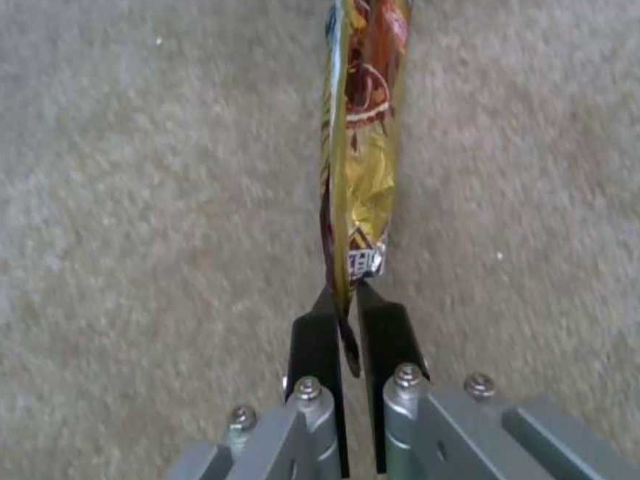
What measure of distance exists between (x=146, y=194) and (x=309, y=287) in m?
0.090

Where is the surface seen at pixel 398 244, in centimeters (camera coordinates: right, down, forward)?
(3.5, 0.1, 16.1)

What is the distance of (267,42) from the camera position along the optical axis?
20.5 centimetres

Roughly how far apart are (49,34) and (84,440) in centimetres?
19.0

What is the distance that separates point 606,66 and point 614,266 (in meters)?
0.085

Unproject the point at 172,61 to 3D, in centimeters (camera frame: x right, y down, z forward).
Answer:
(-8.5, -7.7, 20.7)

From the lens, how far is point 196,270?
164 mm

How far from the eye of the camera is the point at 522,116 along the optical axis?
175 millimetres

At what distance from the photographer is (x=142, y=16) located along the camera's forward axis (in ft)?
0.726

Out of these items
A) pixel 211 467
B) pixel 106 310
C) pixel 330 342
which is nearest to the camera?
pixel 211 467

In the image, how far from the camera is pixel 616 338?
0.138 m

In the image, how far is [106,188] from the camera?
182 millimetres

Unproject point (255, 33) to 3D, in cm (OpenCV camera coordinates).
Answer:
(-3.7, -9.0, 20.9)

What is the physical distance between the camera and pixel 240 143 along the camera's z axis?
0.185m

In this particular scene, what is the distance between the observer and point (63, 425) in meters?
0.146

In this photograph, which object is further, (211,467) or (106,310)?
(106,310)

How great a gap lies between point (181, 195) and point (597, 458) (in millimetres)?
171

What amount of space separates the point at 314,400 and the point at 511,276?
0.109 m

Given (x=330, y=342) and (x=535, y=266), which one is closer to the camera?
(x=330, y=342)

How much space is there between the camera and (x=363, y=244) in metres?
0.118

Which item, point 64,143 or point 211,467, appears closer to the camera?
point 211,467

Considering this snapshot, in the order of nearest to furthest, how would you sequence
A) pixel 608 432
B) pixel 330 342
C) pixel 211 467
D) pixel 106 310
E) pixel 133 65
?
pixel 211 467 < pixel 330 342 < pixel 608 432 < pixel 106 310 < pixel 133 65

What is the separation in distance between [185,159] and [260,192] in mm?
43
